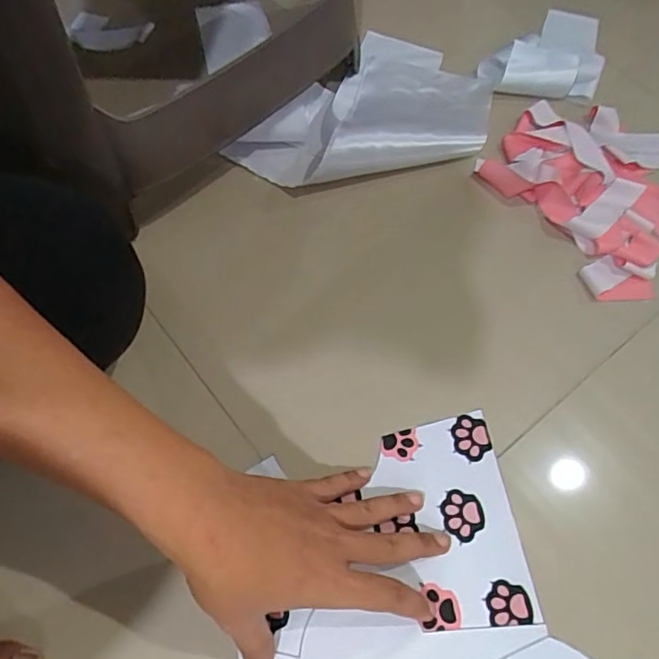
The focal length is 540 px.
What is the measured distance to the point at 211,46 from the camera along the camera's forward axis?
66.3cm

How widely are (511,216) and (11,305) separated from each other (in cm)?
43.8

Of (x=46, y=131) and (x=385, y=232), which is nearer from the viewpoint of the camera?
(x=46, y=131)

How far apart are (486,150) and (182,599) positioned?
50.0cm

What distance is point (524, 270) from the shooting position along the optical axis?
509 millimetres

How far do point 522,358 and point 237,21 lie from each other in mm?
502

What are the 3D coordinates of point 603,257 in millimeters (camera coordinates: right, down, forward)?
(258, -67, 504)

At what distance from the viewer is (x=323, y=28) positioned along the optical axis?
49.3cm

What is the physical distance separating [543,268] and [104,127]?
0.392 metres

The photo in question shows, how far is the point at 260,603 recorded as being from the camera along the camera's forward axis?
29.8 centimetres

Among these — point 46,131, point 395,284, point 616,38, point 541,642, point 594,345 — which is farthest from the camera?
point 616,38

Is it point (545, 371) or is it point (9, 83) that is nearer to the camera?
point (9, 83)

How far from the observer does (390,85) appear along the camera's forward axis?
605 mm

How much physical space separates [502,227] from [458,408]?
0.655ft

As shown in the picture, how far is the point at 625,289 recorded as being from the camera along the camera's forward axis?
49.3cm

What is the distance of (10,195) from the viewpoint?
0.388m

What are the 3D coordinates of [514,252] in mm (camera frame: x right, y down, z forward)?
(178, -73, 517)

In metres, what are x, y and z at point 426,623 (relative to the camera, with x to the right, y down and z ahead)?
(0.068, 0.205, 0.369)

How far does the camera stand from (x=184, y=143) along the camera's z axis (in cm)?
46.9

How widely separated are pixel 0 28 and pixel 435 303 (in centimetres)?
38.3

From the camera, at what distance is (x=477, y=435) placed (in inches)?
16.95

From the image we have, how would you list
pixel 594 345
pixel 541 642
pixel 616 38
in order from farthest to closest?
pixel 616 38 → pixel 594 345 → pixel 541 642

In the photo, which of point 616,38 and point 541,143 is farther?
point 616,38
